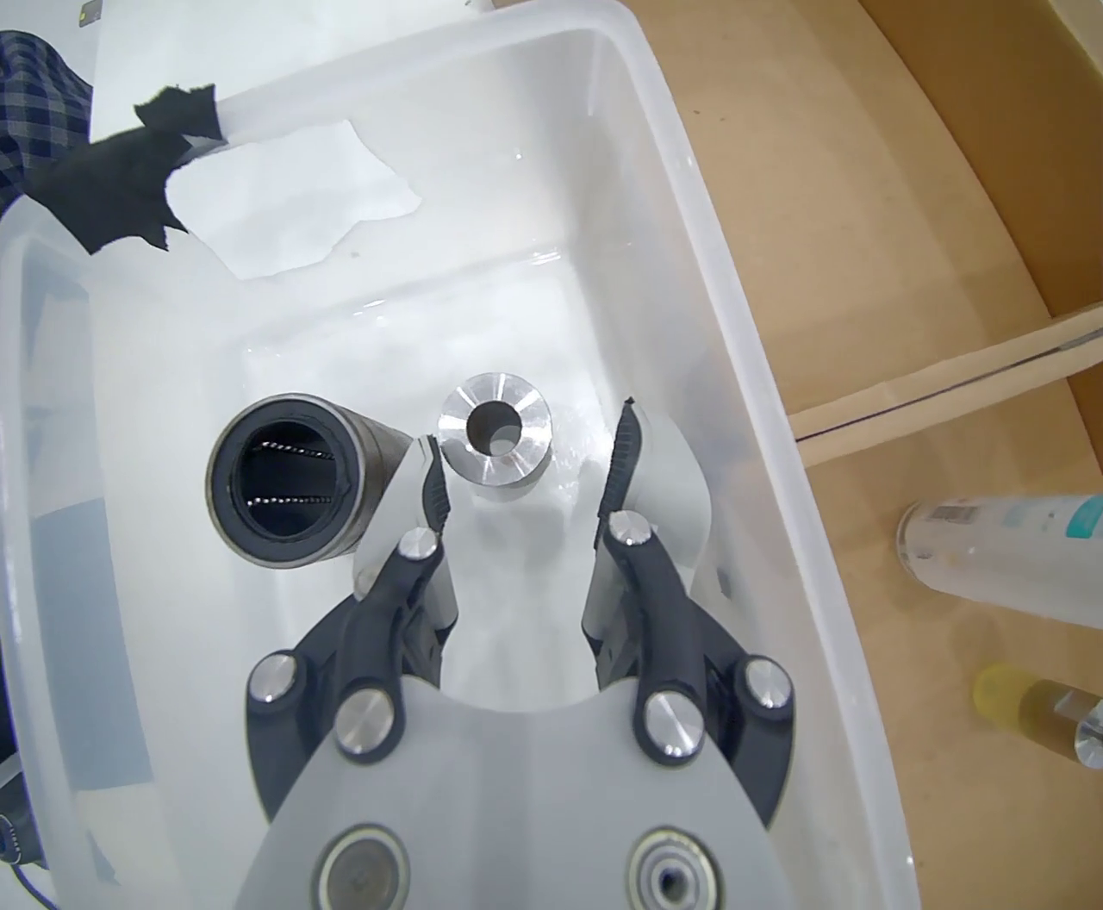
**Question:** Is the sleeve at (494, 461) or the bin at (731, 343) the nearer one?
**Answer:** the bin

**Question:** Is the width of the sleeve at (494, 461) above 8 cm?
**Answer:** no

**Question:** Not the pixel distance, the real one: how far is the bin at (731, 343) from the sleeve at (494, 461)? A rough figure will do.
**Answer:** 3 in

